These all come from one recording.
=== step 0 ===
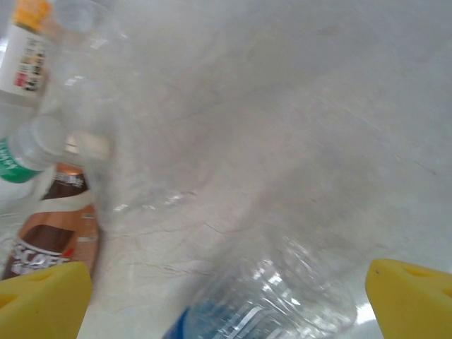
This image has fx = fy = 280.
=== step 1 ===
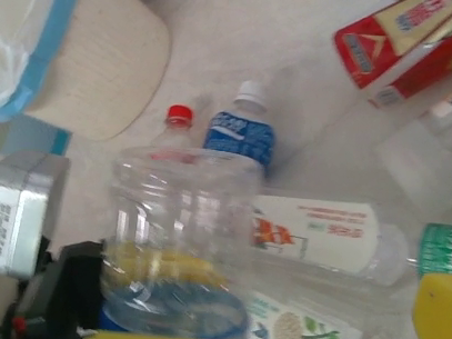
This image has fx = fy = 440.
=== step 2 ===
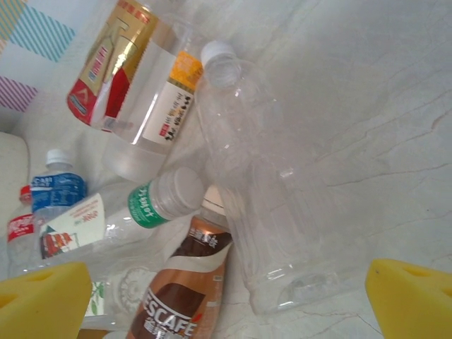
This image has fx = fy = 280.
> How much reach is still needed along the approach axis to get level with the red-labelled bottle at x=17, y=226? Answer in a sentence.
The fingertips would draw even with the red-labelled bottle at x=17, y=226 after a forward move of 9.4 in.
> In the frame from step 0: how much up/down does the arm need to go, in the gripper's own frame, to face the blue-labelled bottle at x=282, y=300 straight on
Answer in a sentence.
In the tool frame, the up-or-down offset from the tool line to the blue-labelled bottle at x=282, y=300 is 3.2 in down.
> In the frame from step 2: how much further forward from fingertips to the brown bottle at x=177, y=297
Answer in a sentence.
The fingertips would draw even with the brown bottle at x=177, y=297 after a forward move of 2.5 in.
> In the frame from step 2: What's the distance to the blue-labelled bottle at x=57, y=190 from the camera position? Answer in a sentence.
Looking through the camera, the blue-labelled bottle at x=57, y=190 is about 13.6 in away.
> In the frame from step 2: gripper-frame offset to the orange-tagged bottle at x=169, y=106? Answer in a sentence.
Relative to the jaws and in their own frame, the orange-tagged bottle at x=169, y=106 is 2.0 in to the left, 0.5 in up and 7.2 in forward.
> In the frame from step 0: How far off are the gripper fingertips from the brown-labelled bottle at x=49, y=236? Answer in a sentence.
The straight-line distance between the gripper tips and the brown-labelled bottle at x=49, y=236 is 6.5 in.
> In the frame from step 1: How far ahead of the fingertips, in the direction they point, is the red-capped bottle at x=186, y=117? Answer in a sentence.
The forward offset of the red-capped bottle at x=186, y=117 from the gripper's fingertips along the gripper's pointing direction is 15.0 in.
